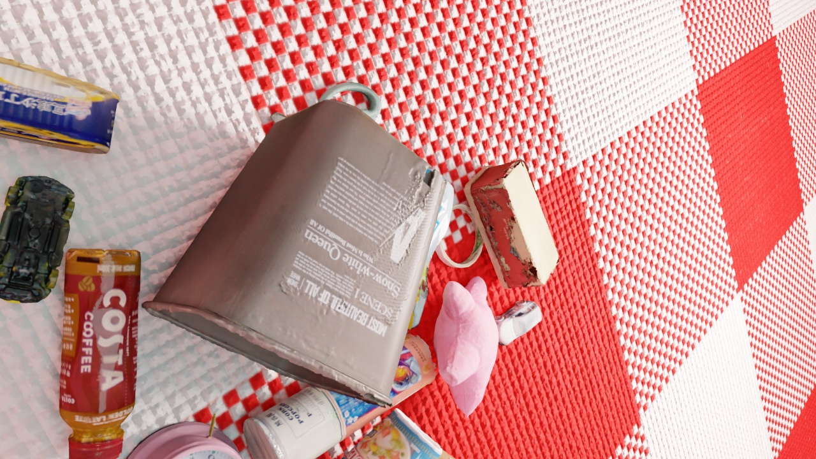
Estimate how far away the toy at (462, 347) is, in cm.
73.0
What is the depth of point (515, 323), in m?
0.83
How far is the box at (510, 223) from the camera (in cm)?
80.7
